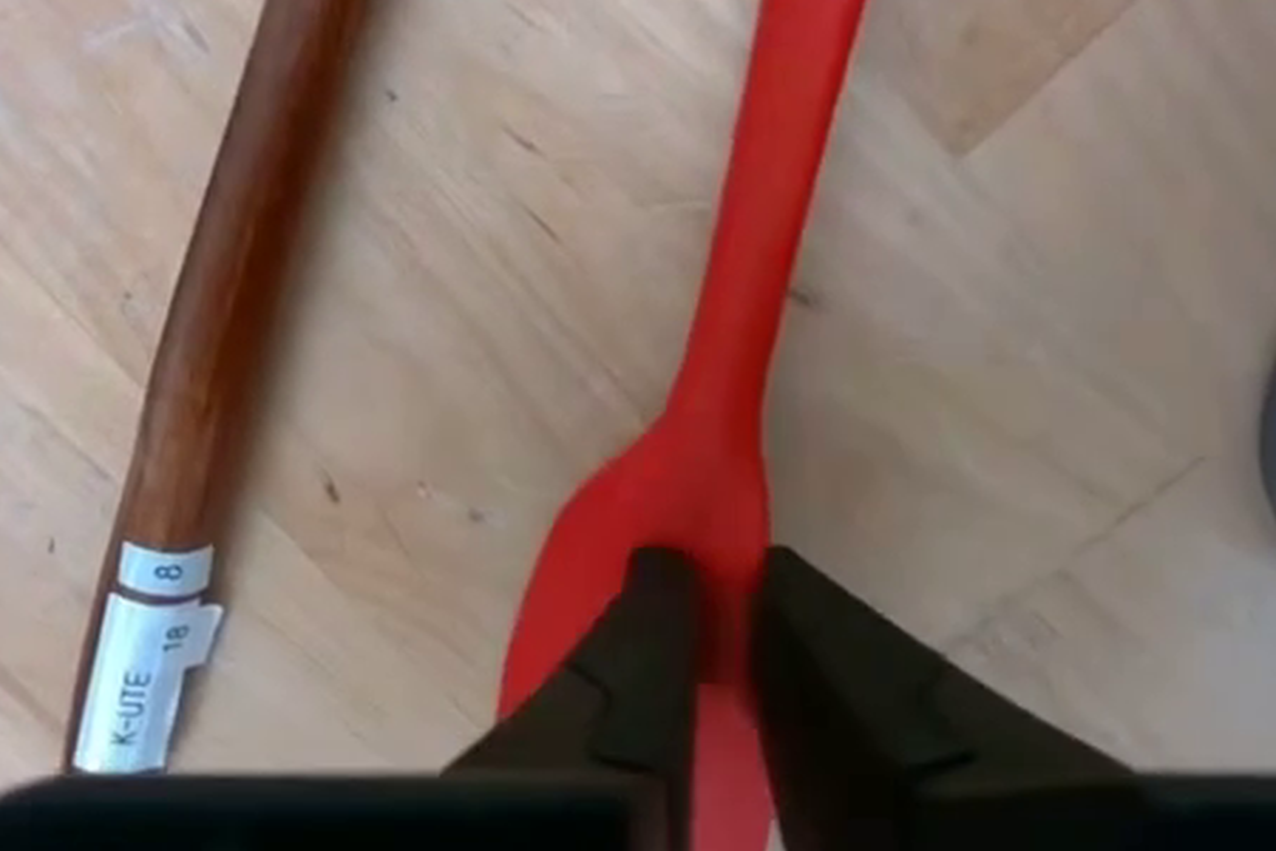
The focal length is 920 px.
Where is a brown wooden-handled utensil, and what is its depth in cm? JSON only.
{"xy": [151, 631], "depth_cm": 11.4}
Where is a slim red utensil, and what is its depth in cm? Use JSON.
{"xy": [673, 494], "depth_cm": 10.6}
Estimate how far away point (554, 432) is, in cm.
11.1
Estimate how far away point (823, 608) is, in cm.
8.6
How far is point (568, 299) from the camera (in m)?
0.107
